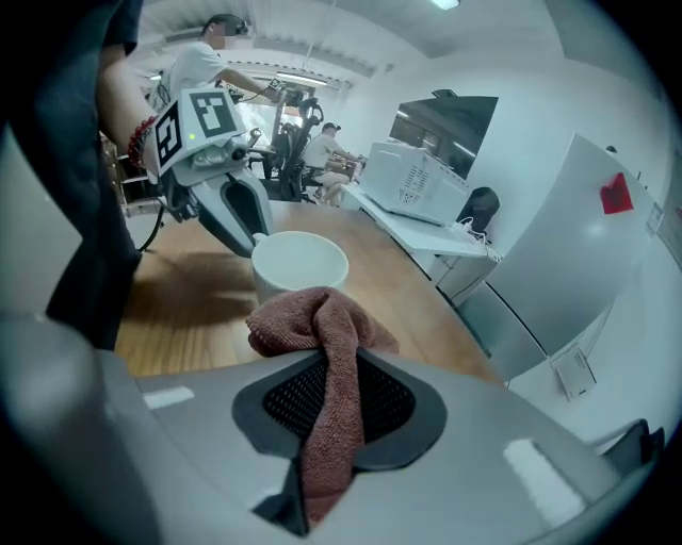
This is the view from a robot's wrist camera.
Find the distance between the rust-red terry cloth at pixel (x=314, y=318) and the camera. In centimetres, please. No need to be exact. 11 centimeters.
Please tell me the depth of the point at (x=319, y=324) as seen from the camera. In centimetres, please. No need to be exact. 10 centimeters.
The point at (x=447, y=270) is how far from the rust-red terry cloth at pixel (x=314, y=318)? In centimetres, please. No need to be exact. 162 centimeters.
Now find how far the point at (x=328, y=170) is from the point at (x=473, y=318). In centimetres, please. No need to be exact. 210 centimeters.
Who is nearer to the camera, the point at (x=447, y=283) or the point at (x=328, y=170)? The point at (x=447, y=283).
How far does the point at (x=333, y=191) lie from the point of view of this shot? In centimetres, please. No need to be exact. 194 centimeters.
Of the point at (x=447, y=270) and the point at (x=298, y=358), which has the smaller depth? The point at (x=298, y=358).
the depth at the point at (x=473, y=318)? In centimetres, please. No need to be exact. 71 centimeters.
